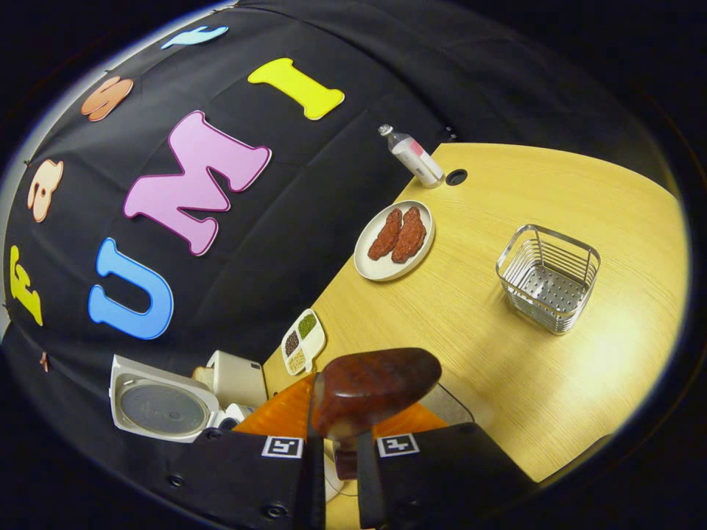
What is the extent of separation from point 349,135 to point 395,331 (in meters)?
0.613

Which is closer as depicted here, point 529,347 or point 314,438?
point 314,438

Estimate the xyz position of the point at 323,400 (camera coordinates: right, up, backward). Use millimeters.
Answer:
(-9, -50, -64)

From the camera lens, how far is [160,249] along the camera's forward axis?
47.7 cm

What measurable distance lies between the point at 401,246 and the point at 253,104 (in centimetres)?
58.8

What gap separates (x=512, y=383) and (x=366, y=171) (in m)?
0.685

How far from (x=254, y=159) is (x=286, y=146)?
0.096m

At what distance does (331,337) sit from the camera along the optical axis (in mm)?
496

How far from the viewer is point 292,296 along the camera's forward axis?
700 millimetres

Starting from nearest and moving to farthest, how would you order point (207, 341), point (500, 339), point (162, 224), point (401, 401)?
point (401, 401) → point (500, 339) → point (162, 224) → point (207, 341)

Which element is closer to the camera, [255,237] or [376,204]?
[255,237]

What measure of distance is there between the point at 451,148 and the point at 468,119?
0.299 metres

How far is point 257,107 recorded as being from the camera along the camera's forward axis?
46.7 centimetres

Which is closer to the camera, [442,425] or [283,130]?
[442,425]

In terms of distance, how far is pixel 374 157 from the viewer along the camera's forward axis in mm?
657

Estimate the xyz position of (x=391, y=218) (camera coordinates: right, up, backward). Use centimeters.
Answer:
(9.1, 12.6, -54.5)

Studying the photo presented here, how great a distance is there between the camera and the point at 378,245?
533 mm

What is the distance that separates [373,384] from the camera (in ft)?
0.192

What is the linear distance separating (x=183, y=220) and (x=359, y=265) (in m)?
0.484

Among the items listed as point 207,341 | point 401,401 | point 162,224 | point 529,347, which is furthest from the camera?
point 207,341

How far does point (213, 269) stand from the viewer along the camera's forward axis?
0.571m

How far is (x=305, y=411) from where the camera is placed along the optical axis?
87 millimetres

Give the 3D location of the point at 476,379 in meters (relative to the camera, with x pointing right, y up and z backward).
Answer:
(0.162, -0.164, -0.239)
